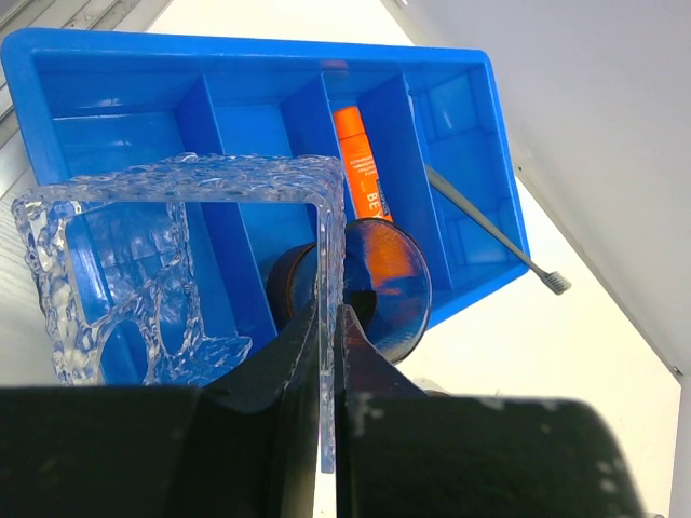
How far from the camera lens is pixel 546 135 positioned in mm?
530

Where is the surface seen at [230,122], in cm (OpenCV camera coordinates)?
(-8.0, -10.0, 30.1)

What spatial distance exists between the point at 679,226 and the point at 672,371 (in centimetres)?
49.5

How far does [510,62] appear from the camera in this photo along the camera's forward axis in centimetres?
46.6

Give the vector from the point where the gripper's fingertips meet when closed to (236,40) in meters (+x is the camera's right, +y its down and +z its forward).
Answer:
(-0.051, -0.135, 0.072)

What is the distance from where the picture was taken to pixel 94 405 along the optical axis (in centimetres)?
3.3

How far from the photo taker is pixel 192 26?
29.6 centimetres

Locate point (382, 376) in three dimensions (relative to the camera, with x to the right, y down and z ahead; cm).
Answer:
(0.8, 2.2, 8.3)

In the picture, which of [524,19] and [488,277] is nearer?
[488,277]

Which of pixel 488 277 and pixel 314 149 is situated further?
pixel 488 277

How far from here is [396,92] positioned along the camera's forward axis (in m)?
0.341

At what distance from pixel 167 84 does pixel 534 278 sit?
0.488 meters

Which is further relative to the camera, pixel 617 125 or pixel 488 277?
pixel 617 125

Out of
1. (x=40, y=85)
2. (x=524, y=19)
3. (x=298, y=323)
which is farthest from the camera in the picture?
(x=524, y=19)

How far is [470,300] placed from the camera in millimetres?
332

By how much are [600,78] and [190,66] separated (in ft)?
1.383

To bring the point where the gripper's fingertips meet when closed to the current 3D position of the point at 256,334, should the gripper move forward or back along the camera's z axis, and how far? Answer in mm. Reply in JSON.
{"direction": "forward", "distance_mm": 118}

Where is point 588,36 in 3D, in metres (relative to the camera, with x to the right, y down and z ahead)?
(0.239, -0.221, 0.407)

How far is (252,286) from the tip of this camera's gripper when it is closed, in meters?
0.119

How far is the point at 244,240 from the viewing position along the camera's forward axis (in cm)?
24.8

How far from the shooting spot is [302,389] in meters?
0.078

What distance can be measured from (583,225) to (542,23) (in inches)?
13.23

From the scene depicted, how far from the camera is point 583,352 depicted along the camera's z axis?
62.5 centimetres

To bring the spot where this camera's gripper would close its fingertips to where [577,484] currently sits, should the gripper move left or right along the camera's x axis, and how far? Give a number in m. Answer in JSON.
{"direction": "right", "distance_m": 0.021}

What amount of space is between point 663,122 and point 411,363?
373 mm

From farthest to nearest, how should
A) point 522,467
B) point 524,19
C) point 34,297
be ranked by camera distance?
point 524,19
point 34,297
point 522,467

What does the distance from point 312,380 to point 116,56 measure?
0.183m
